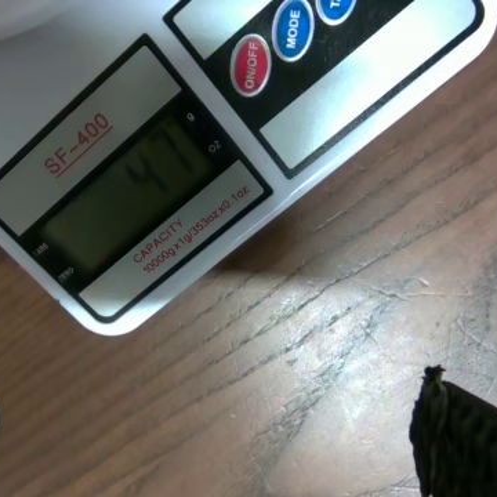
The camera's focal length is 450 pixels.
How wide does the hand have to open to take the display at (158,173)?
1: 0.01 metres
2: 0.02 metres
Answer: 2
Give me the depth of the scale at (124,131).
1: 0.38 metres
2: 0.22 metres
3: 0.07 metres
4: 0.12 metres
Answer: 4
So how long's the display at (158,173)?
1: 0.02 metres
2: 0.05 metres
3: 0.09 metres
4: 0.03 metres
Answer: 2
